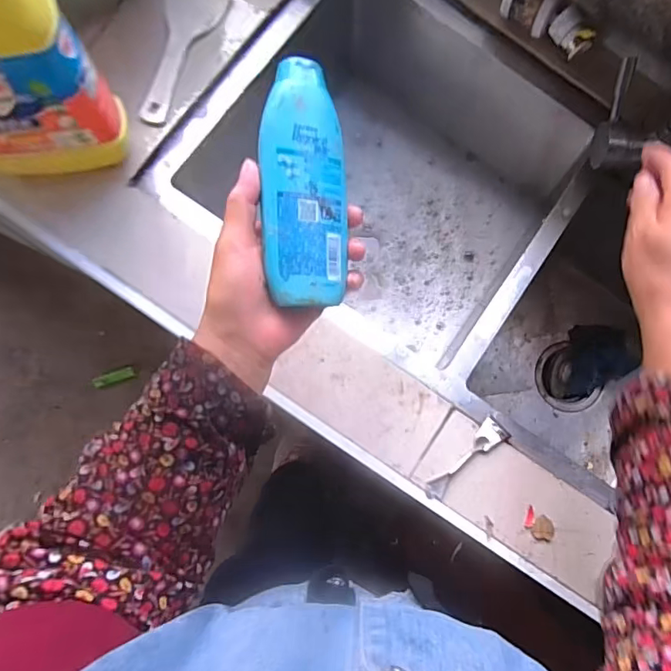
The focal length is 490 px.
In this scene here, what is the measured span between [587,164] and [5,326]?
4.736 ft

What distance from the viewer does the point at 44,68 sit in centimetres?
46.2

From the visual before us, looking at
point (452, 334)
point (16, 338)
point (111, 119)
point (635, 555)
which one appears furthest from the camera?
point (16, 338)

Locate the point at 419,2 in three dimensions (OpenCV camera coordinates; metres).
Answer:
(0.113, -0.400, 0.664)

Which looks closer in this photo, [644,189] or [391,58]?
[644,189]

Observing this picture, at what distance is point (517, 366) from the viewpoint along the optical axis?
722mm

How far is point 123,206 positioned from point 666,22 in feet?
1.914

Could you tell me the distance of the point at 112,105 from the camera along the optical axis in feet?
1.760

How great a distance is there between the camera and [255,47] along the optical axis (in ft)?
2.016

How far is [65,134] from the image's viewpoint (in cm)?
51.9

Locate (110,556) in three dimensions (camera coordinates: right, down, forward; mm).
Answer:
(-136, 141, 315)

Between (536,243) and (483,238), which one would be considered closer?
(536,243)

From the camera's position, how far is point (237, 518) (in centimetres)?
119.0

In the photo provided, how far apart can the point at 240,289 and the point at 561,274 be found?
559 millimetres

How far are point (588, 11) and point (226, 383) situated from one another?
0.548m

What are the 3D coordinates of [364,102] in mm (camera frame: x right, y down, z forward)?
(53, -326, 771)

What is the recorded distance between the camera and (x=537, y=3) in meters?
0.573

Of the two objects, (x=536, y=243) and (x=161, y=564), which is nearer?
(x=161, y=564)

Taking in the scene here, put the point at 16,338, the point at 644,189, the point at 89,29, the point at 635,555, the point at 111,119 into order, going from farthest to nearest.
the point at 16,338 → the point at 89,29 → the point at 111,119 → the point at 644,189 → the point at 635,555

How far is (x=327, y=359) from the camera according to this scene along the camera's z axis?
1.732 feet

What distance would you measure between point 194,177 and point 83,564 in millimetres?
430

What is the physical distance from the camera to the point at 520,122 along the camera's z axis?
0.693 meters

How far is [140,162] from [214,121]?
0.092 metres
